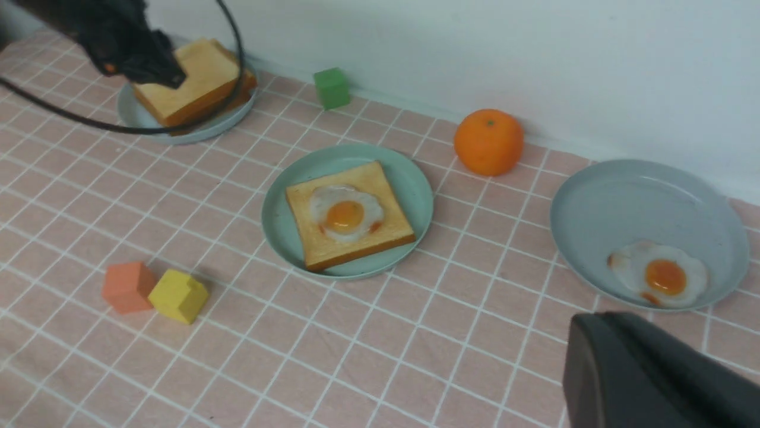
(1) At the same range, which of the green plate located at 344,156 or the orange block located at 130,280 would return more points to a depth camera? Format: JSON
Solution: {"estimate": "the green plate"}
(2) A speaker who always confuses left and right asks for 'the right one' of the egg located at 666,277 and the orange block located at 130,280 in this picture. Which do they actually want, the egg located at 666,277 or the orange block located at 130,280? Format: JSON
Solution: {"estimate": "the orange block"}
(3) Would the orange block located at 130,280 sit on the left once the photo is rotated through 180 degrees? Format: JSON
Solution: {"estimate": "no"}
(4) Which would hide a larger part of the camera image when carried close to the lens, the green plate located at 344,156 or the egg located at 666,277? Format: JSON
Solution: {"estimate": "the green plate"}
